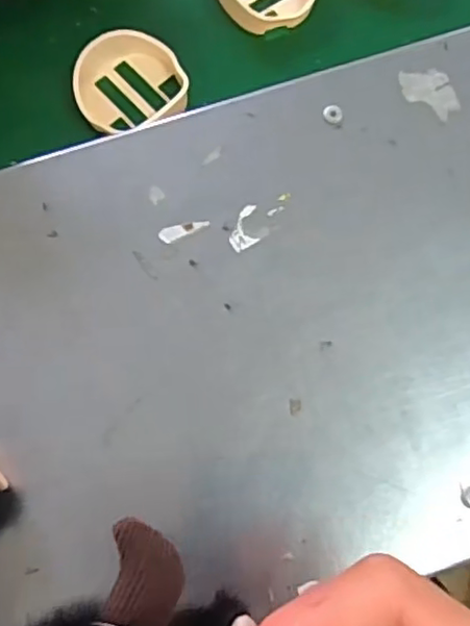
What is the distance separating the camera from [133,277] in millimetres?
302

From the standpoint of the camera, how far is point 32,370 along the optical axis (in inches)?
11.36

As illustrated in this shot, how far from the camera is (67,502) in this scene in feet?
0.90

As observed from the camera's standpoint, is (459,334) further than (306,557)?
Yes

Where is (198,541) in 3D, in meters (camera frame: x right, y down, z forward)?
(-0.016, 0.098, 0.276)

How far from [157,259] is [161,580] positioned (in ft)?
0.58

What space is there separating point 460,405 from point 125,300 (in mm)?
159

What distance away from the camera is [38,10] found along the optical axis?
0.36 meters

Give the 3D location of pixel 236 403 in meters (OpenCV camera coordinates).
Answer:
(0.000, 0.041, 0.291)

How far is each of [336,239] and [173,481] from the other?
13.4 cm

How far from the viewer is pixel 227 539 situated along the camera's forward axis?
27.6 centimetres

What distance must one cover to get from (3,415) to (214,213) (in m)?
0.13

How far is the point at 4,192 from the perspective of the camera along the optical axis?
314 millimetres

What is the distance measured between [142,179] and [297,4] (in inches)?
5.62

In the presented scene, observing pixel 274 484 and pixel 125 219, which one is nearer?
pixel 274 484

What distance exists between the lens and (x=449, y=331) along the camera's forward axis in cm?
29.9

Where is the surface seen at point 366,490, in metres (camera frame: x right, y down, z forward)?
(0.057, 0.077, 0.282)

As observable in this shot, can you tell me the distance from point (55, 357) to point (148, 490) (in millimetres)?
71

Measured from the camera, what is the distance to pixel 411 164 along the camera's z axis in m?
0.32

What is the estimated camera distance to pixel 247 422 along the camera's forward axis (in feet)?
0.95
